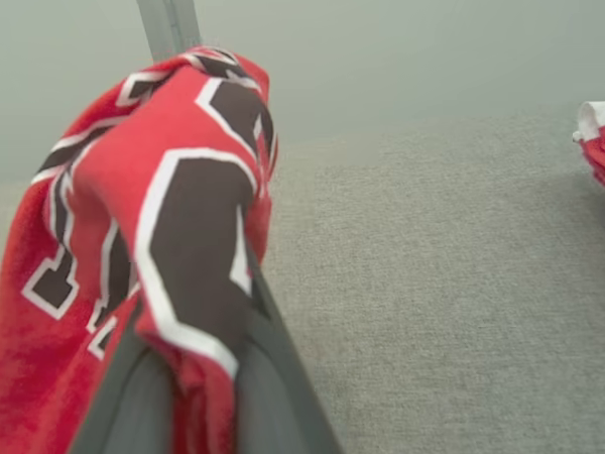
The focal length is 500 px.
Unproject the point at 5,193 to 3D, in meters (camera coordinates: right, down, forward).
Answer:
(-0.271, -0.030, 0.409)

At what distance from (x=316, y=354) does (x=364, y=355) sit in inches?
0.84

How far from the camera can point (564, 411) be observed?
0.711 ft

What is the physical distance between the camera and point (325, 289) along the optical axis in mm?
275

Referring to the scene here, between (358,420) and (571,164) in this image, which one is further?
(571,164)

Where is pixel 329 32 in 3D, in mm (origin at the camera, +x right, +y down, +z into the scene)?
(33, -248, 647)

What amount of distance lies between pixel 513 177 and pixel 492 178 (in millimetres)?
12

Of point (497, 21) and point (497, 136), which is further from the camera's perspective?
point (497, 21)

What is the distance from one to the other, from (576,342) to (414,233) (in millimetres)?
94

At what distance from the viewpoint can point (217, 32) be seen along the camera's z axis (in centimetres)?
64.0

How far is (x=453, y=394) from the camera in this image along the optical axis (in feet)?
0.735

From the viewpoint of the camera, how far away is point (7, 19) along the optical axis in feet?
1.888

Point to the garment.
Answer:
[145,246]

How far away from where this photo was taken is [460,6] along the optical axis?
2.062ft

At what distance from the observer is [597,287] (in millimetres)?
266

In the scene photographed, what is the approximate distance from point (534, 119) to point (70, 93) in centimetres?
55.9

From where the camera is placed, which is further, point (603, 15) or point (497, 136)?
point (603, 15)

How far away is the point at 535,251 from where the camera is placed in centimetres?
28.9
